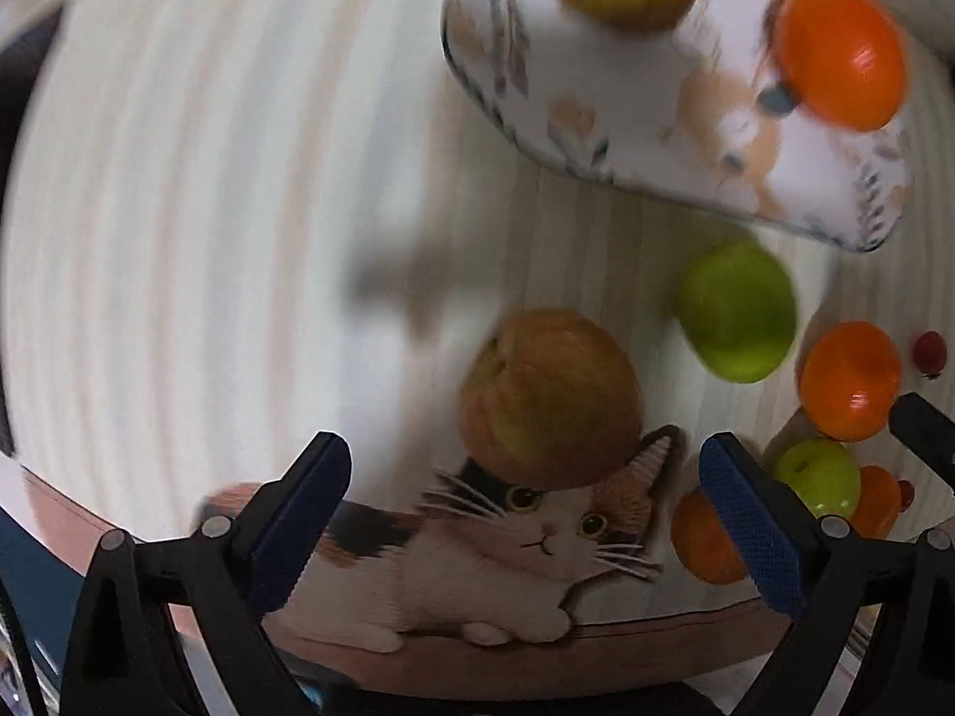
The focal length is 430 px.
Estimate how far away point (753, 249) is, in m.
0.15
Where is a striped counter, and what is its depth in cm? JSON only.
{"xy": [169, 184], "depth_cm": 15.4}
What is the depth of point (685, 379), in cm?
18.9
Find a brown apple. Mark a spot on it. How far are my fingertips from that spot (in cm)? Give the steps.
Where the fingertips would meet: pixel (522, 422), depth ≈ 13.1 cm
Brown apple: pixel (550, 394), depth ≈ 12.9 cm
Ahead = object depth - fingertip depth = 12.9 - 13.1 = -0.2 cm
Right of the fingertips ≈ 0.8 cm
Down from the fingertips ≈ -0.9 cm
Straight-line distance = sqrt(ahead^2 + right^2 + down^2) = sqrt((-0.2)^2 + 0.8^2 + (-0.9)^2) = 1.2 cm
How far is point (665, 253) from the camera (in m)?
0.18
